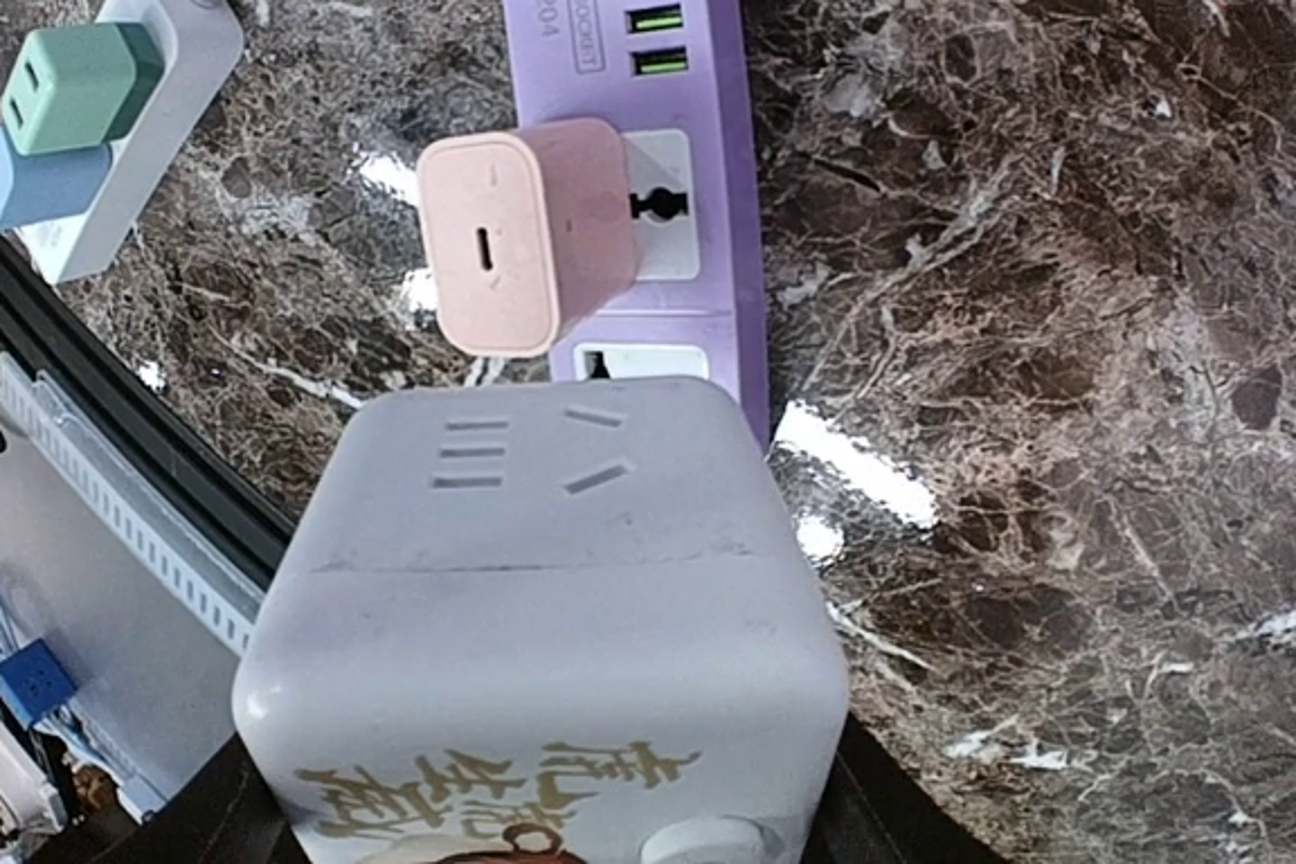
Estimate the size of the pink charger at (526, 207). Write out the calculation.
True size ≈ 4.0 cm
Edges: (515, 130), (547, 348)
Apparent size = √((547 − 515)² + (348 − 130)²) = 220 px
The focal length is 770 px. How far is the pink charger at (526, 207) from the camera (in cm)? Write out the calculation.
Depth = focal length × true size ÷ apparent size = 770 × 4.0 ÷ 220 = 14.0 cm
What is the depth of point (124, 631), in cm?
44.0
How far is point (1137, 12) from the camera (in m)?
0.132
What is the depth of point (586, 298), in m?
0.150
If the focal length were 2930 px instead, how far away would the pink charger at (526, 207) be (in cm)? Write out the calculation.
Depth = focal length × true size ÷ apparent size = 2930 × 4.0 ÷ 220 = 53.3 cm
